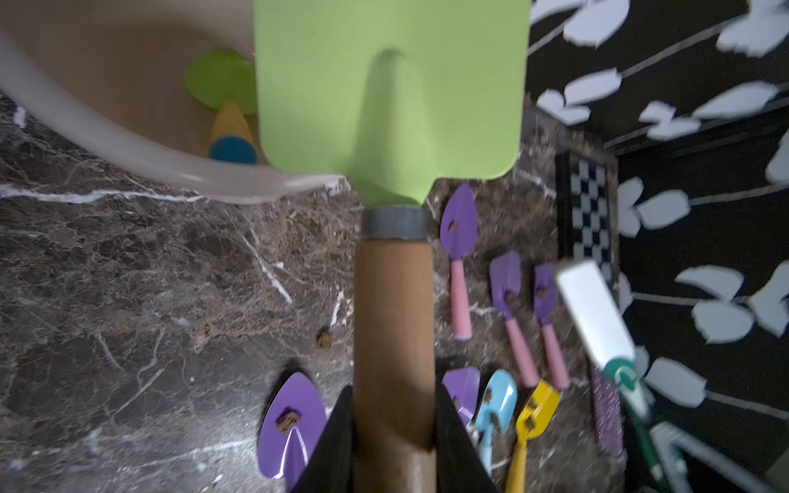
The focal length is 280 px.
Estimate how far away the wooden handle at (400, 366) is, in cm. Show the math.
Actual size ≈ 2.0 cm
Endpoints: (354, 366), (434, 366)
Size in the image = 434 - 354 = 80 px
Distance from the camera = focal length * actual size / size in the image = 280 * 2.0 / 80 = 7.0 cm
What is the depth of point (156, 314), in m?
0.25
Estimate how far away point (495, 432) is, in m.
0.43
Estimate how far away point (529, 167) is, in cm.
53.0
